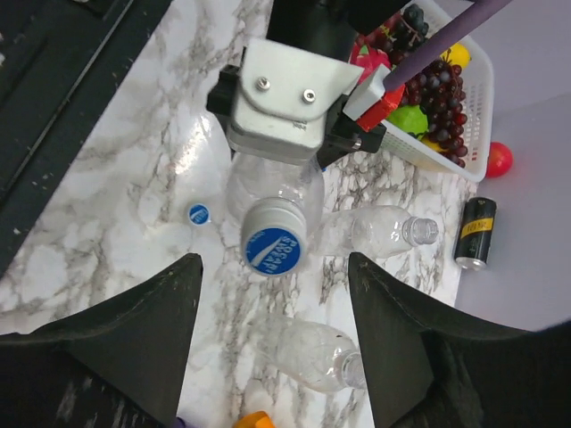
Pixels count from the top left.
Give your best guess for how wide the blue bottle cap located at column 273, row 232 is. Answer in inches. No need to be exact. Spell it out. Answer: One inch.
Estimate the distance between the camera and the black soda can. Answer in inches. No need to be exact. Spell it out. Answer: Twenty-eight inches.
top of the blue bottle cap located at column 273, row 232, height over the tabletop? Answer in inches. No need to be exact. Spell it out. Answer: Twelve inches.
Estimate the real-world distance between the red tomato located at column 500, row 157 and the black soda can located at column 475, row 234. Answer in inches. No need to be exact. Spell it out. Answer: Seven inches.
